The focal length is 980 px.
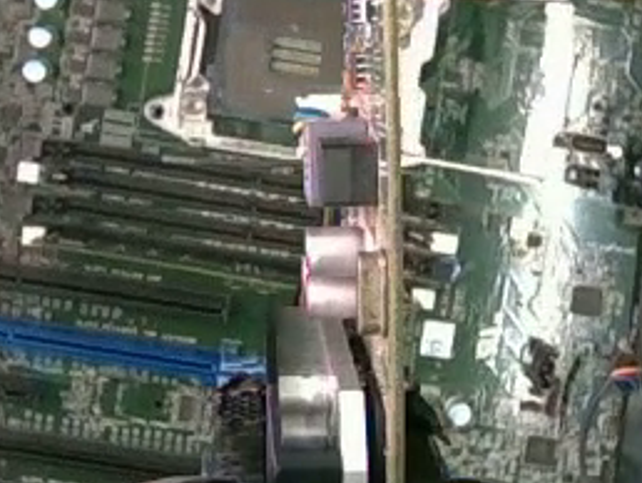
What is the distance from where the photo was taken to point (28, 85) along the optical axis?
1.140 ft

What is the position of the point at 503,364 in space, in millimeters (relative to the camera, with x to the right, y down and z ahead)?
(67, 44, 372)

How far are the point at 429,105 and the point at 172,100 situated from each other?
92mm

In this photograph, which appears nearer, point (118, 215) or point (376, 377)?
point (376, 377)

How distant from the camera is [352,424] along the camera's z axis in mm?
120

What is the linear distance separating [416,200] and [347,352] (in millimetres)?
230

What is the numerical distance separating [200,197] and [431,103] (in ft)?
0.296

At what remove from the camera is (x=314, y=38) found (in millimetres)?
349

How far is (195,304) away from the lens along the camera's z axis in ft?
1.167

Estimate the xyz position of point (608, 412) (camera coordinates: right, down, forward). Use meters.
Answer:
(0.106, 0.062, 0.377)

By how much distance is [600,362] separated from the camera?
37.5cm

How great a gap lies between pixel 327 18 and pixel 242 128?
1.97 inches

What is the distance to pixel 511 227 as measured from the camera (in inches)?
14.37

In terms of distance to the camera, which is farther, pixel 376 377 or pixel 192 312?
pixel 192 312

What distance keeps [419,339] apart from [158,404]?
9.9 cm

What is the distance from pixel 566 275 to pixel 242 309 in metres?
0.120

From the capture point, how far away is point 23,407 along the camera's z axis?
36.4cm

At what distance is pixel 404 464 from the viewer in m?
0.122

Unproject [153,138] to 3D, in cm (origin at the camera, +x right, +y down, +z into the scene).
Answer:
(-6.1, -3.8, 35.3)

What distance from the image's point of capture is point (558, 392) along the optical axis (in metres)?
0.375
